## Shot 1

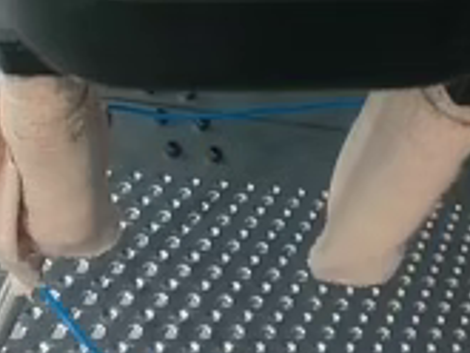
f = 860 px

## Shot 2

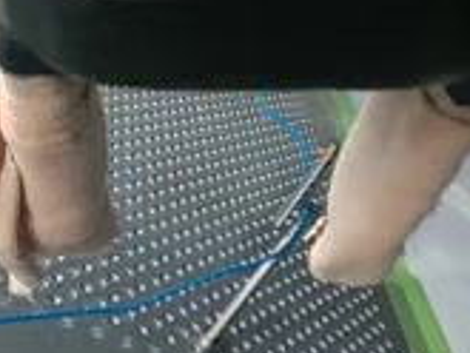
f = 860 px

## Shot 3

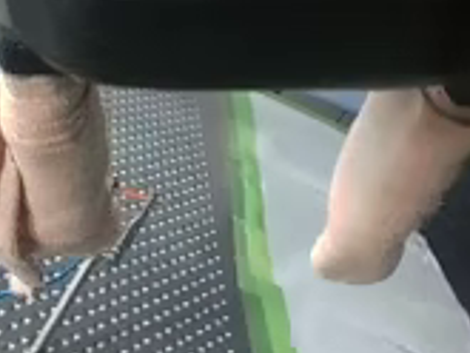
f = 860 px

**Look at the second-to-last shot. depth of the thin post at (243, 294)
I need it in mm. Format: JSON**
{"estimate_mm": 546}

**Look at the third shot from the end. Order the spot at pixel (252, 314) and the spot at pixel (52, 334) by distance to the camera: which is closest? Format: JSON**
{"estimate": "spot at pixel (52, 334)"}

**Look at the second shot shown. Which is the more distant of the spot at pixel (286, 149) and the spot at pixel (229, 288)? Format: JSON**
{"estimate": "spot at pixel (286, 149)"}

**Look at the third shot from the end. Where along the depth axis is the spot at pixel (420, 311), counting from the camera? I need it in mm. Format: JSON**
{"estimate_mm": 539}

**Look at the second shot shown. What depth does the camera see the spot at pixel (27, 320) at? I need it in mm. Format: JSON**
{"estimate_mm": 494}

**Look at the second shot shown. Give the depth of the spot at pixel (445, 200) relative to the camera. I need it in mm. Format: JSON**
{"estimate_mm": 1032}

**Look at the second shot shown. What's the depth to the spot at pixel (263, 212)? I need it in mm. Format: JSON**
{"estimate_mm": 749}

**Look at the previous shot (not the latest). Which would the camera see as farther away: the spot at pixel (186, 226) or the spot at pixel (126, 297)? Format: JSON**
{"estimate": "spot at pixel (186, 226)"}

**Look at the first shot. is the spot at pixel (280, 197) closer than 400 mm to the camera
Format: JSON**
{"estimate": false}

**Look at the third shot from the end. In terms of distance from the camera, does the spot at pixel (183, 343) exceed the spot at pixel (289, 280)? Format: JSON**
{"estimate": false}

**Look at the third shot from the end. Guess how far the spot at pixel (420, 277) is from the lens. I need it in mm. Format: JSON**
{"estimate_mm": 565}

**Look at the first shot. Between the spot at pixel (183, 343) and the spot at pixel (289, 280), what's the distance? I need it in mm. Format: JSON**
{"estimate_mm": 94}

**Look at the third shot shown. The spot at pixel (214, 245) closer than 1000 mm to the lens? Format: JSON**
{"estimate": true}

